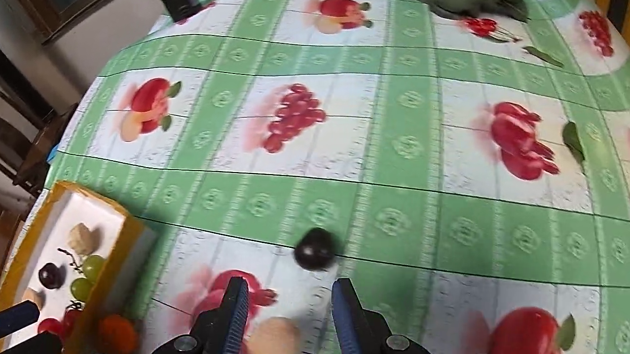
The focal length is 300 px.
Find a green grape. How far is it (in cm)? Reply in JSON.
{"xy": [79, 287], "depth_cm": 22.5}
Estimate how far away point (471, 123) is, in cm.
22.0
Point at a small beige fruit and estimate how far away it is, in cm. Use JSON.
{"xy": [274, 343], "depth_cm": 15.3}
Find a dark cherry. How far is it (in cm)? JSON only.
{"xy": [315, 252], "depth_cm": 18.8}
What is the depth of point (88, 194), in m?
0.260
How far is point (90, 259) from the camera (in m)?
0.238
